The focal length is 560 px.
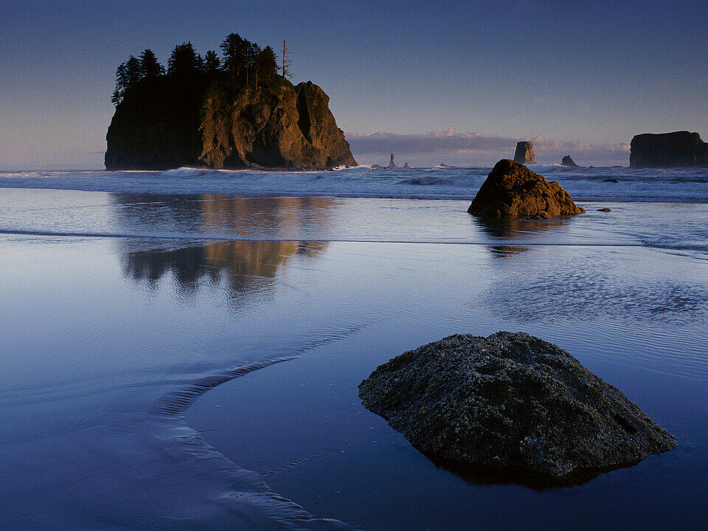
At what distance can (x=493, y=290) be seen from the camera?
16.7ft

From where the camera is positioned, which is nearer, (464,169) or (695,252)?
(695,252)

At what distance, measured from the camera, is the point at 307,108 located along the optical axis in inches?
2737

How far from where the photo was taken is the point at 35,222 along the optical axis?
1013cm

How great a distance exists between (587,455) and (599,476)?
0.08m

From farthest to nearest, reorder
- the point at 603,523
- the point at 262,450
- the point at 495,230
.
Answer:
1. the point at 495,230
2. the point at 262,450
3. the point at 603,523

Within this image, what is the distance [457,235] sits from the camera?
9.08m

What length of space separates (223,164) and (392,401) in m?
59.6

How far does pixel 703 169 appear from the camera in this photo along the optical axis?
122 feet

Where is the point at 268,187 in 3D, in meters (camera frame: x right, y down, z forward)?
(-3.68, -3.36, 24.18)

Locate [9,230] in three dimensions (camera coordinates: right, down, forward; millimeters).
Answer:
(-5580, -569, 8947)

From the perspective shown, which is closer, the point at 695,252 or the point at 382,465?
the point at 382,465

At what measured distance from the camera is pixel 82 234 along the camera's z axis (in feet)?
28.4

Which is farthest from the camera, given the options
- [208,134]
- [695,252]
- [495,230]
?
[208,134]

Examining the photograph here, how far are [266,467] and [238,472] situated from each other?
0.10 m

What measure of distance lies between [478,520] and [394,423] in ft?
2.15

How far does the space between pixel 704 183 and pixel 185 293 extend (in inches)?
953

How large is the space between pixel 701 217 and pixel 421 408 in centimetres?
1208

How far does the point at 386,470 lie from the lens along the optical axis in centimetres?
207

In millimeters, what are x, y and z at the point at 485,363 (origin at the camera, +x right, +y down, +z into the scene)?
(578, 433, 2500)

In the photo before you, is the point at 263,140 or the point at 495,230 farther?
the point at 263,140

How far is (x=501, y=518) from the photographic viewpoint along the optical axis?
6.00 ft

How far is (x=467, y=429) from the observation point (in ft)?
7.17
